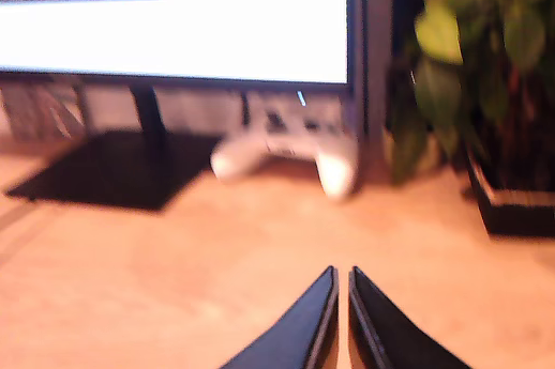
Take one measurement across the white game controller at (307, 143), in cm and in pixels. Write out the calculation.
Real size: about 12.5 cm
Edge pixels: (243, 132), (356, 152)
Size in the image = sqrt((356 - 243)^2 + (152 - 132)^2) = 115 px
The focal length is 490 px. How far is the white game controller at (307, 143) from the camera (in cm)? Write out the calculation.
Distance = focal length * real size / size in the image = 490 * 12.5 / 115 = 53.3 cm
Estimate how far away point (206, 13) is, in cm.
40.7
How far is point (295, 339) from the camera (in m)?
0.09
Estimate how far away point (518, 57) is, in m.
0.34
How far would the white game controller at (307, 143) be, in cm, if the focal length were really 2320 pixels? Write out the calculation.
Distance = focal length * real size / size in the image = 2320 * 12.5 / 115 = 252.2 cm
